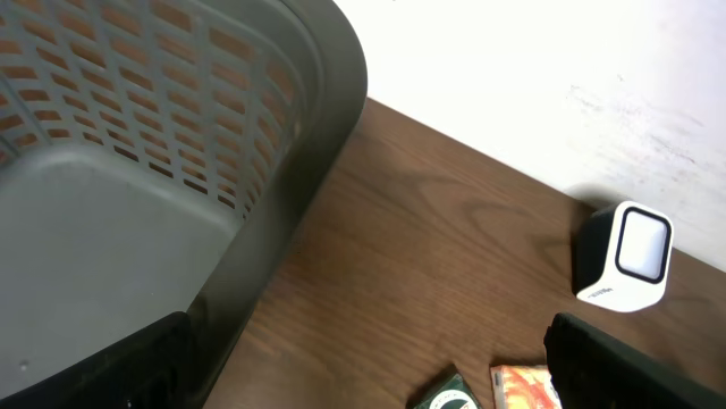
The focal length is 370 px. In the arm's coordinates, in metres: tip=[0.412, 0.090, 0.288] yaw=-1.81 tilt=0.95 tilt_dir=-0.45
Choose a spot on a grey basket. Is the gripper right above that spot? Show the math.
Grey basket: at (172, 98)
Where the gripper would land: (273, 373)
Offset right in the image ≈ -0.102 m
Offset up in the image ≈ 0.170 m
Image right, in the arm's axes = (cos(yaw), sin(yaw)) = (cos(-1.81), sin(-1.81)) = (-0.237, -0.972)
Image up, in the arm's axes = (-sin(yaw), cos(yaw)) = (0.972, -0.237)
Move = offset right × image right + offset up × image up = -0.102 × (-0.237, -0.972) + 0.170 × (0.972, -0.237) = (0.189, 0.059) m
Goal = tip + move = (0.412, 0.090) + (0.189, 0.059) = (0.601, 0.149) m
Distance to move = √(0.189² + 0.059²) = 0.198 m
Lined up (within 0.02 m)? 0.198 ≥ 0.02, so no
